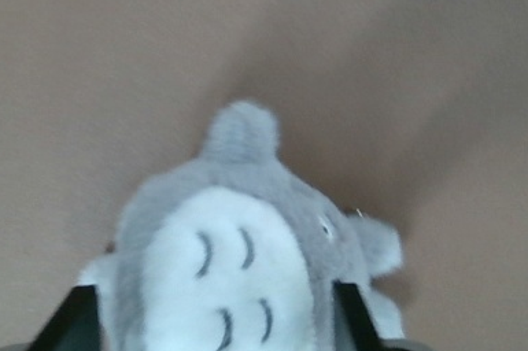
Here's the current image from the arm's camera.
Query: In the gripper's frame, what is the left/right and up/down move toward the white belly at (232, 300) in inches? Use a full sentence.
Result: The sideways and vertical offset from the gripper's axis to the white belly at (232, 300) is 0.2 inches to the right and 0.3 inches up.
